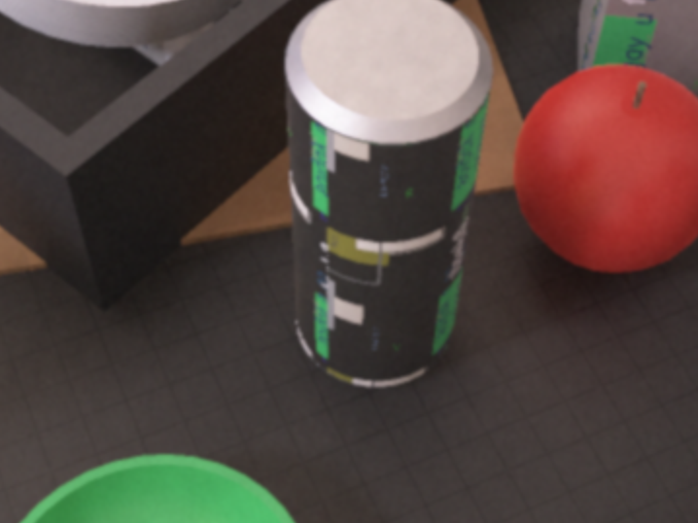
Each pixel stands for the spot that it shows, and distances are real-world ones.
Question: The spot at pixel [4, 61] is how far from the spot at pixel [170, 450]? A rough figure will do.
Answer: Straight line: 18 cm.

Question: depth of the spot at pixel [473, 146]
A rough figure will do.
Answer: I'd say 34 cm.

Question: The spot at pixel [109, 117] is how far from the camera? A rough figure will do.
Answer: I'd say 39 cm.

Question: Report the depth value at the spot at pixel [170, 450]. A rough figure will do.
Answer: The spot at pixel [170, 450] sits about 41 cm away.

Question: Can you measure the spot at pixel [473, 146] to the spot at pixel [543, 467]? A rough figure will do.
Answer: It comes to 12 cm.

